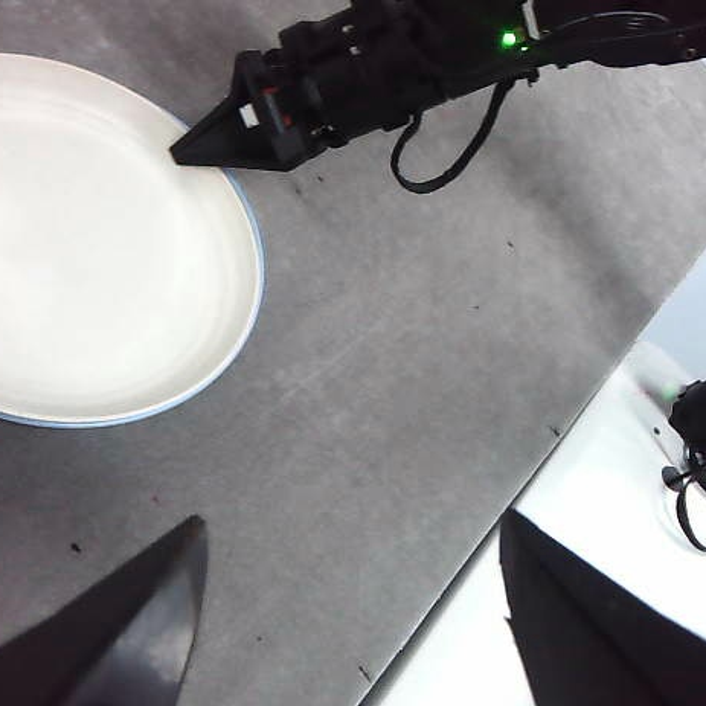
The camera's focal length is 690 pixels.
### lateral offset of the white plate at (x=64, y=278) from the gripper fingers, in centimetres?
left: 15.3

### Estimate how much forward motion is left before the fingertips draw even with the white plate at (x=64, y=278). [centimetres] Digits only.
25.2

